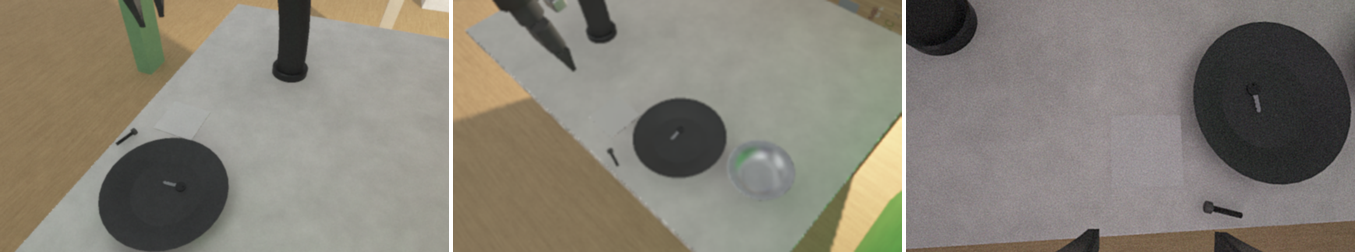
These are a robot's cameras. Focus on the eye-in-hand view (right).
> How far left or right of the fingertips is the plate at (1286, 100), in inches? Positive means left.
-8.0
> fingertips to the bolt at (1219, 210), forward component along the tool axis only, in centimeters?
19.8
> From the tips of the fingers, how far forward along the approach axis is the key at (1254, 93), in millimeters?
234
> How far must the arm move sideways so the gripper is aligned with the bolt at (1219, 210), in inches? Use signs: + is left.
-3.7
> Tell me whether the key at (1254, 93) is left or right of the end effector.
right
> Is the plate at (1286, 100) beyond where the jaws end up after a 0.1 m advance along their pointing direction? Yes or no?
yes
